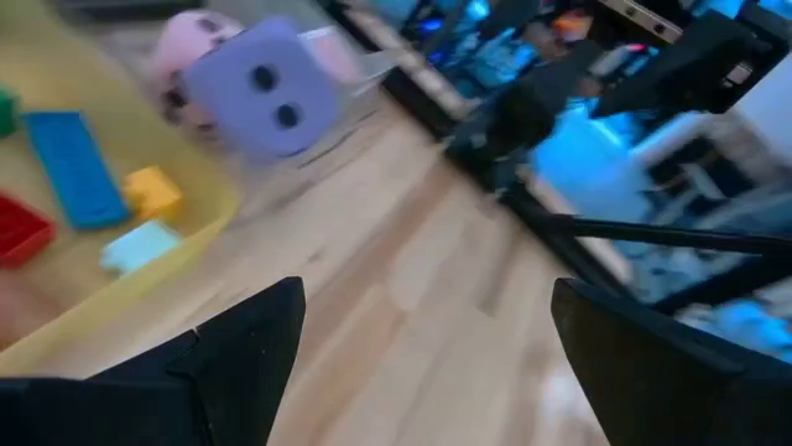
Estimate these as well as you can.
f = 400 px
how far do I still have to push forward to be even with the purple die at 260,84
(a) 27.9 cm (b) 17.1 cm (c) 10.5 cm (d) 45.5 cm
(b) 17.1 cm
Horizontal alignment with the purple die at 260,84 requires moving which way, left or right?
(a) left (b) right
(a) left
